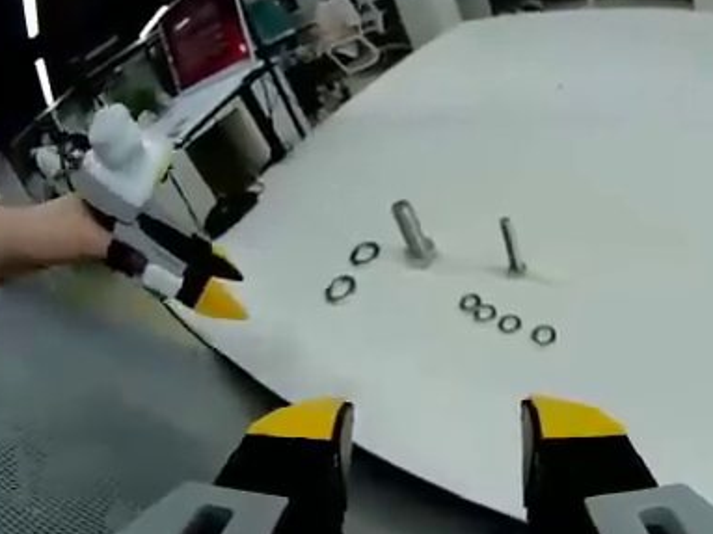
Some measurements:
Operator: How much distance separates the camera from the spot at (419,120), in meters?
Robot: In camera coordinates, the spot at (419,120) has a depth of 0.619 meters.
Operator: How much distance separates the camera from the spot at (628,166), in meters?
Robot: In camera coordinates, the spot at (628,166) has a depth of 0.341 meters.
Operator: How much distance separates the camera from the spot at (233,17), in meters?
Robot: In camera coordinates, the spot at (233,17) has a depth of 0.642 meters.
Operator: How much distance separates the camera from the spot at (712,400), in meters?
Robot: In camera coordinates, the spot at (712,400) has a depth of 0.167 meters.
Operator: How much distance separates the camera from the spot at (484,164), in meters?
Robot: In camera coordinates, the spot at (484,164) has a depth of 0.452 meters.
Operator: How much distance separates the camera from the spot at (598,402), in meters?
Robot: In camera coordinates, the spot at (598,402) has a depth of 0.215 meters.
